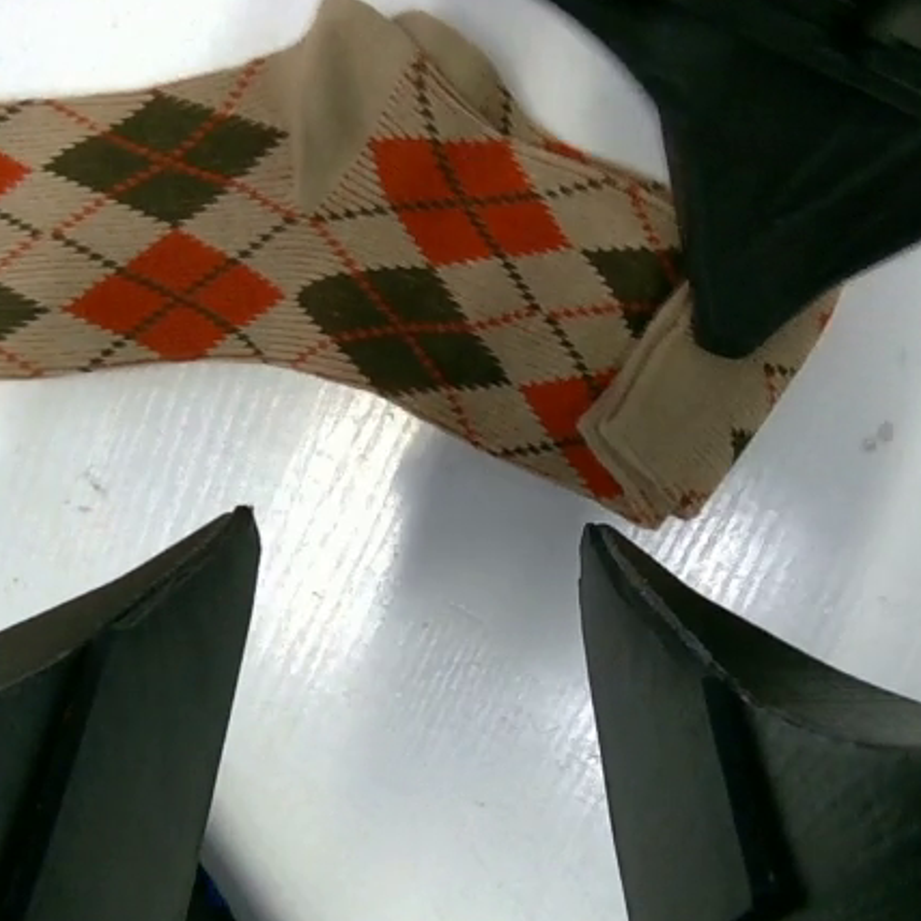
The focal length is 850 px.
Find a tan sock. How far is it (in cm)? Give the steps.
Position in the image: (328, 207)
Edges: (283, 364), (352, 1)
Size in pixels = sqrt((352 - 283)^2 + (364 - 1)^2) = 369 px
True size ≈ 9.2 cm
Distance = focal length * true size / size in pixels = 850 * 9.2 / 369 = 21.2 cm
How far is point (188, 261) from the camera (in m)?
0.22
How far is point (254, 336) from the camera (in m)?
0.22
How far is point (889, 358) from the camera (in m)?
0.22
